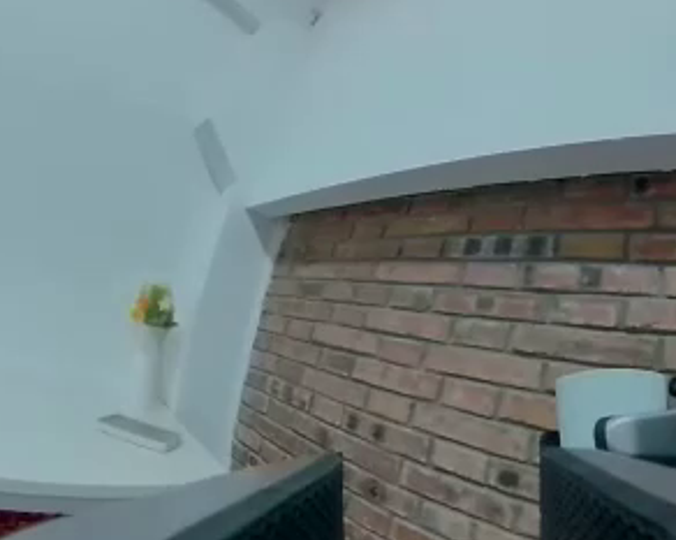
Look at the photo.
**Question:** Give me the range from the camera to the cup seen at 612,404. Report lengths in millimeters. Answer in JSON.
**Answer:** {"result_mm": 159}

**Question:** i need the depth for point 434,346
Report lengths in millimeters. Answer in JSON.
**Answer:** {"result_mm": 649}

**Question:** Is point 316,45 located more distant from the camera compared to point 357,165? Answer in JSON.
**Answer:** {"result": true}

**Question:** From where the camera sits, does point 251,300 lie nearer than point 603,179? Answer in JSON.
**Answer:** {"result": false}

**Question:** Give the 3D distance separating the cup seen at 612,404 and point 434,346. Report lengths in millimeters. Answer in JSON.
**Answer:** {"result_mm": 495}

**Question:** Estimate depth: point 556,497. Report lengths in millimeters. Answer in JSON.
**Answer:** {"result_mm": 68}

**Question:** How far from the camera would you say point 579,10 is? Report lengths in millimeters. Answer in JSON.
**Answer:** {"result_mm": 481}

